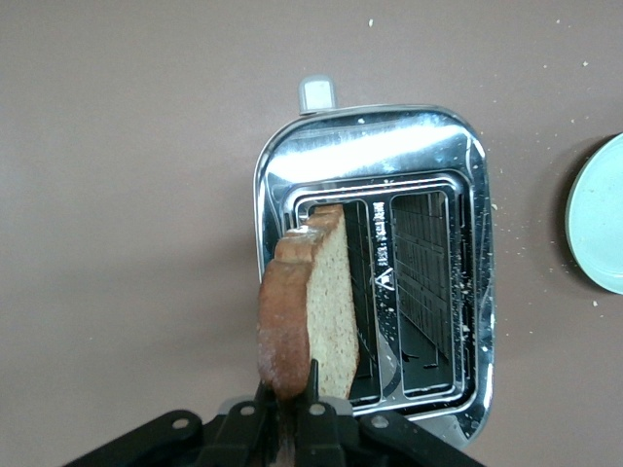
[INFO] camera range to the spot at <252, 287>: 41.6 cm.
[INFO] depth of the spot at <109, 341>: 40.8 cm.
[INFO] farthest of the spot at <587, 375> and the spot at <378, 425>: The spot at <587, 375>.
